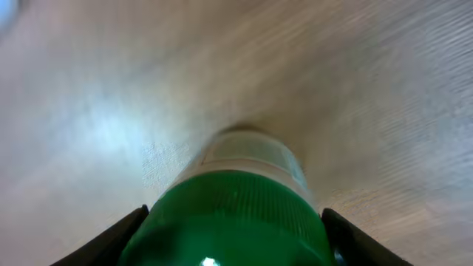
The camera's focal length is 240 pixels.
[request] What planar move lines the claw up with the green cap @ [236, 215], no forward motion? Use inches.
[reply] 0.0 in right and 1.0 in up, then it's aligned.
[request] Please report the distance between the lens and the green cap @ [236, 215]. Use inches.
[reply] Roughly 2.5 in from the viewpoint.
